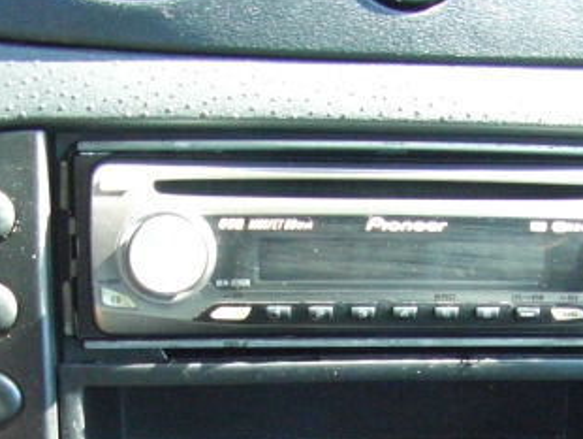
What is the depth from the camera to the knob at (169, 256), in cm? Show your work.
Edges: (123, 256), (215, 256)
Actual size across the view ≈ 2.4 cm
Size in the image = 215 − 123 = 92 px
Focal length ≈ 1320 px
Distance = focal length × actual size ÷ size in the image = 1320 × 2.4 ÷ 92 = 34.4 cm
